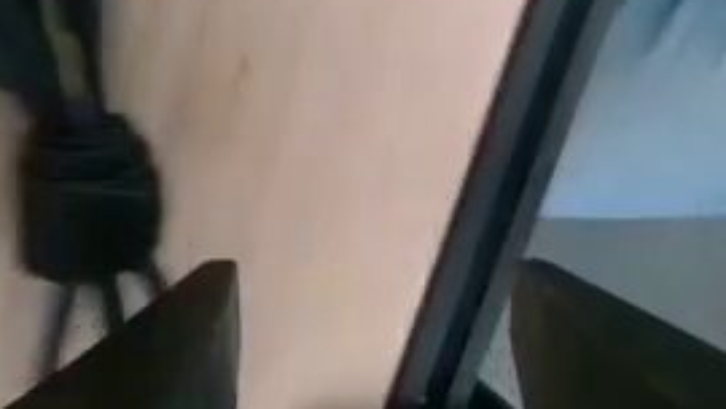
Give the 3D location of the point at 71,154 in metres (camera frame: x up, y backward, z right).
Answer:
(0.006, -0.110, -0.038)

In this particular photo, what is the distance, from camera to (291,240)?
0.148m

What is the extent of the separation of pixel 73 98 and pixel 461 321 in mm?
94

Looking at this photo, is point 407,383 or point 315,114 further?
point 407,383

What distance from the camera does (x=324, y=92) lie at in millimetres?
140

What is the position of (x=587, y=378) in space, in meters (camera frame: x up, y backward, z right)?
(-0.017, -0.087, 0.021)

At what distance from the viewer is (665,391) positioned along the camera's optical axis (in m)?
0.074

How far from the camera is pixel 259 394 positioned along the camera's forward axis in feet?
0.517

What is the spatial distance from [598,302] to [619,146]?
439mm

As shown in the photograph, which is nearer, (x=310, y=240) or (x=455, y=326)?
(x=310, y=240)

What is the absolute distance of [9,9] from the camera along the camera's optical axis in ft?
0.330

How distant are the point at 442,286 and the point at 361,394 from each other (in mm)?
27

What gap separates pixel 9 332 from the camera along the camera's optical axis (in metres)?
0.123

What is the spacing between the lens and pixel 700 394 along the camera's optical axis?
0.073 m

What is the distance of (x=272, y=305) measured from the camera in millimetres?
151

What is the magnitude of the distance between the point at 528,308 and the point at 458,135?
0.208 feet

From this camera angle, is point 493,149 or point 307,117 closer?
point 307,117

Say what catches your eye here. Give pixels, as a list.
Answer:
- short black USB cable [41,65]
